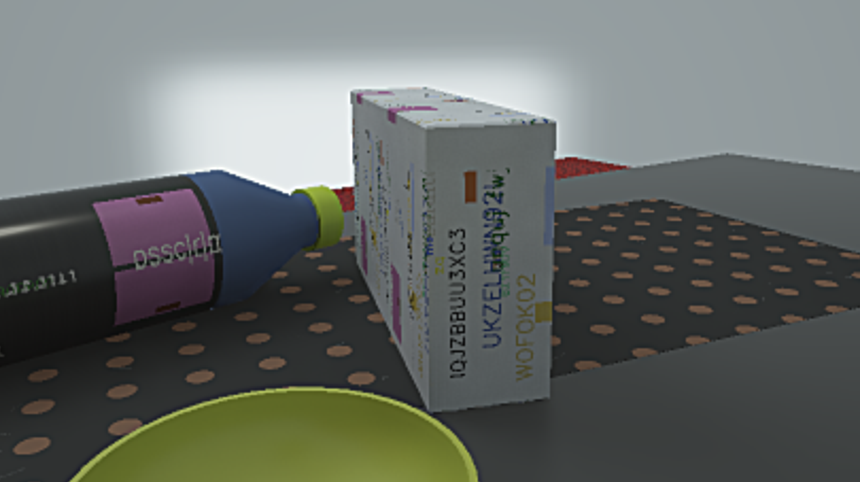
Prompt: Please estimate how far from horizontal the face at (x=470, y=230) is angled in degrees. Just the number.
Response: 90

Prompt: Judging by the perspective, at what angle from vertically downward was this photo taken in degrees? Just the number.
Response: 74

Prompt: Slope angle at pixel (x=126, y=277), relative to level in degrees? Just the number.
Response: 89

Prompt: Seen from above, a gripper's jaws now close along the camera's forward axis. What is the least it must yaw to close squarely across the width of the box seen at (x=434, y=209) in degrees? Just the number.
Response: 76

